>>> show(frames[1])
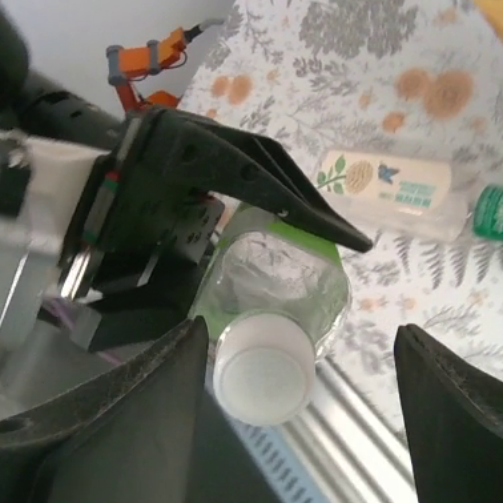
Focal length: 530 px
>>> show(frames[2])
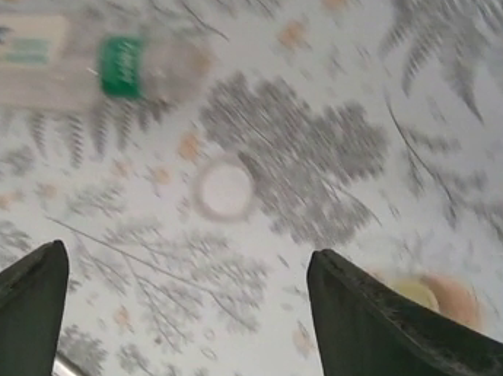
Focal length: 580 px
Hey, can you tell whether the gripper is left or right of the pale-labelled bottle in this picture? Right
